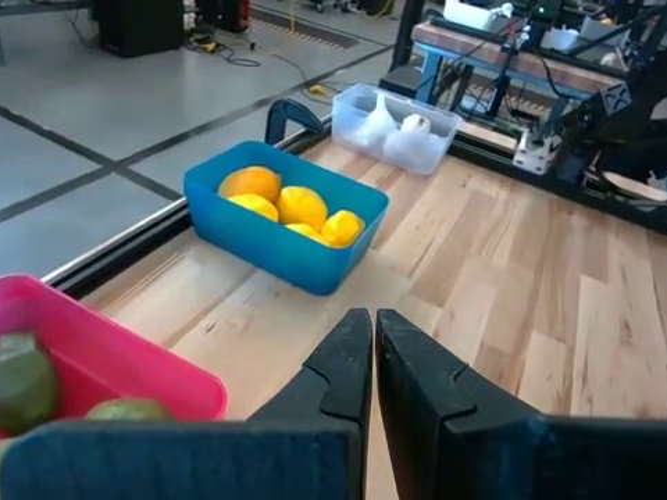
Could you check which is nearer to the camera, point column 50, row 364 or point column 70, row 428? point column 70, row 428
Could you check which is nearer to the camera, point column 380, row 45 or point column 157, row 374? point column 157, row 374
Could you check which is nearer to the camera, point column 384, row 374 or point column 15, row 227? point column 384, row 374
